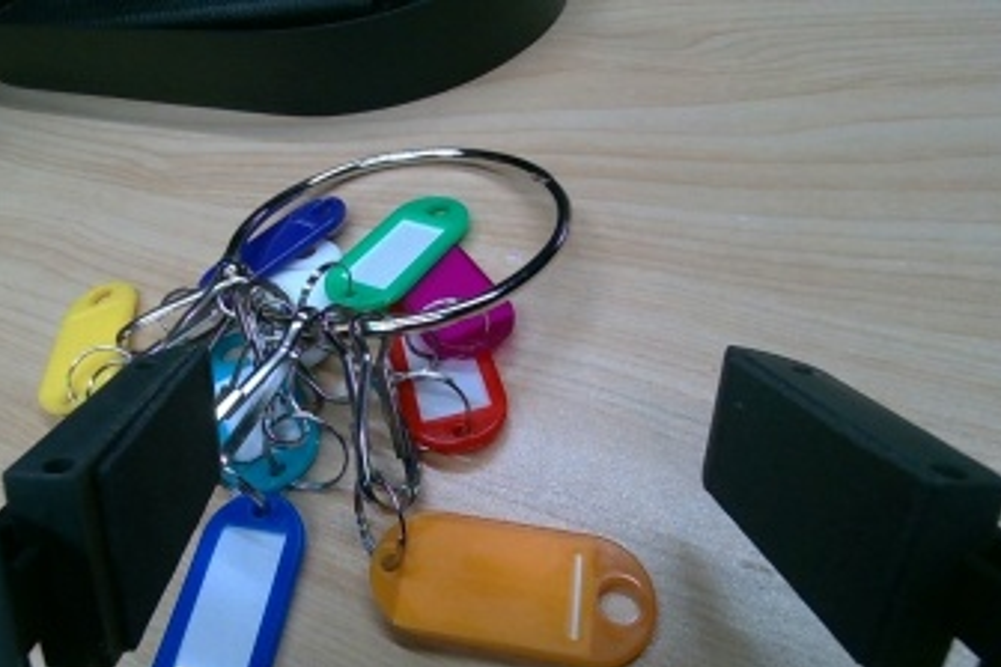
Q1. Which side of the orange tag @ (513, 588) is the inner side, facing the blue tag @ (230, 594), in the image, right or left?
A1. left

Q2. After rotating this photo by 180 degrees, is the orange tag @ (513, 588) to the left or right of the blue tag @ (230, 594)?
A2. left

